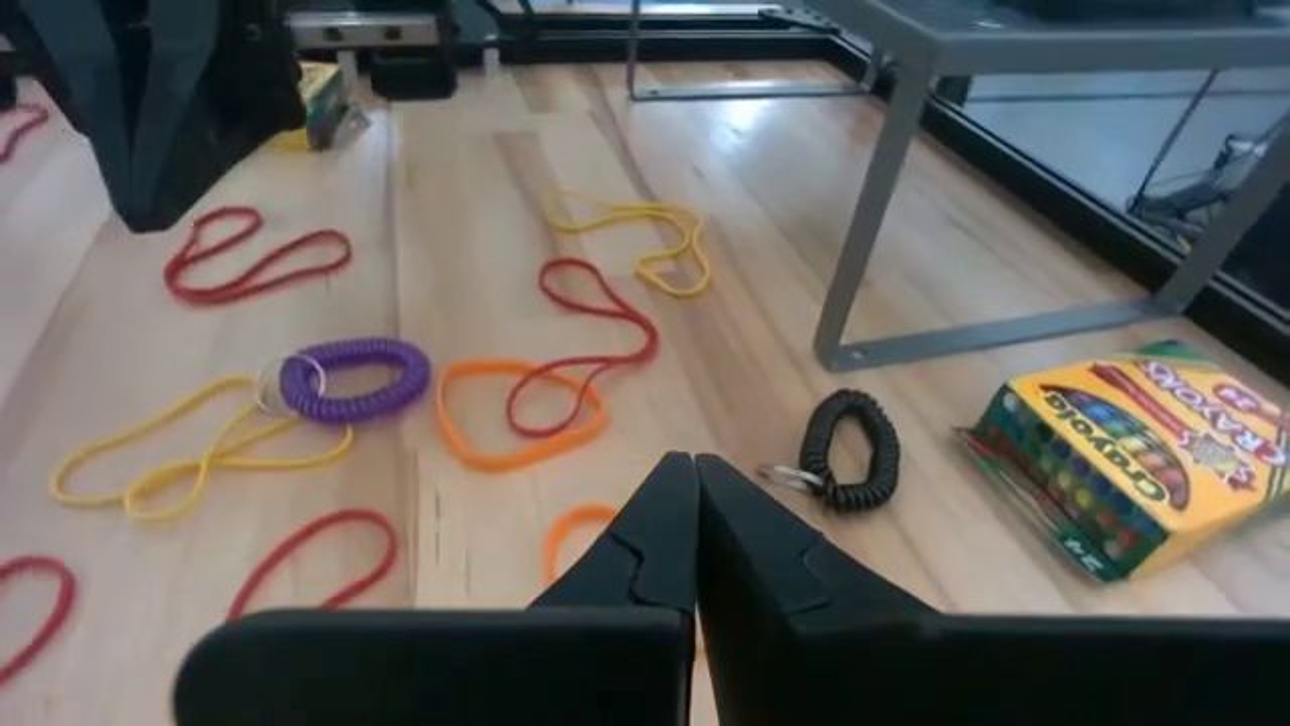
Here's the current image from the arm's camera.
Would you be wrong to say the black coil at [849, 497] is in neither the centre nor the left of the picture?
no
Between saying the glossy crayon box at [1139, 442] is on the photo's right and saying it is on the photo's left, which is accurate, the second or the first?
the first
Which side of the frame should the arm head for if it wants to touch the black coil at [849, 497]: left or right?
right
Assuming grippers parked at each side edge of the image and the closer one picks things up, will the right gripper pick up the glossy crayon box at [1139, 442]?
yes
